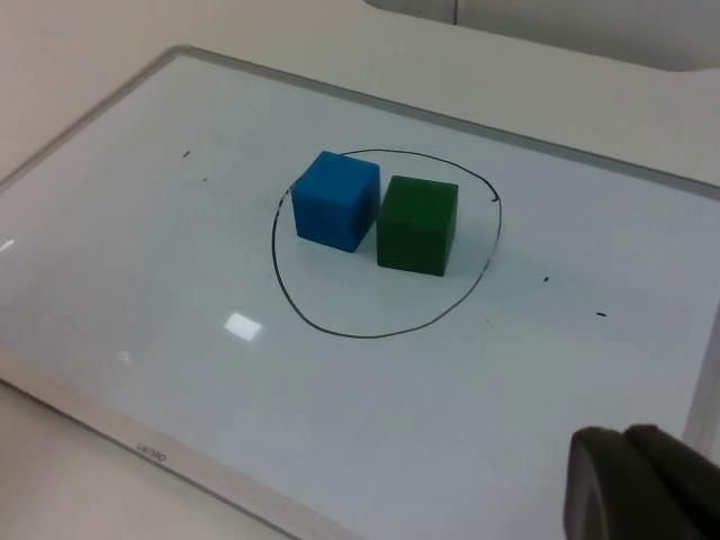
[INFO] measured depth of the spot at pixel 582,488 (cm): 11.3
[INFO] distance from camera to the spot at pixel 636,437 (cm): 11.3
[INFO] depth offset the spot at pixel 213,34 relative to the spot at pixel 207,286 (cm): 25.0
[INFO] distance camera to the spot at pixel 558,309 (cm): 47.8
